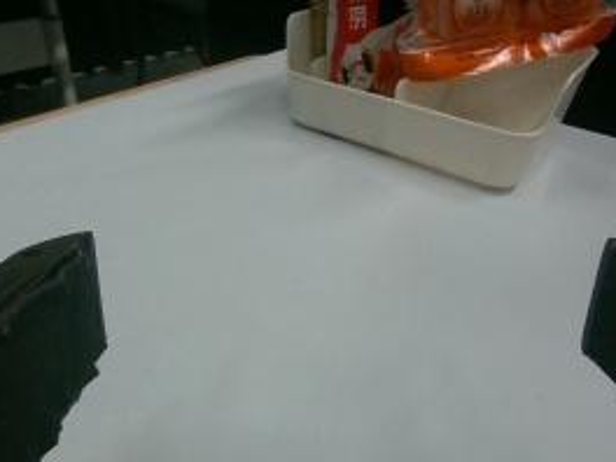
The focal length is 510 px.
Which is nearer to the camera, would you say: point x=246, y=169 or point x=255, y=407? Tell me briefly.
It's point x=255, y=407.
What's the camera's distance to point x=89, y=15? Tell me briefly.
It's about 222.7 centimeters away.
camera to point x=164, y=407 distance pls
Tell me briefly.
Roughly 21.9 centimeters from the viewpoint.
Point x=166, y=353 — depth? Tell me briefly.
Roughly 24.3 centimeters from the viewpoint.
Camera distance of point x=80, y=82? Tell me briefly.
229.3 centimeters.
Tell me how far into the scene point x=241, y=416 sits, measured from the camera. Tell me briefly.
Close to 21.8 centimeters.
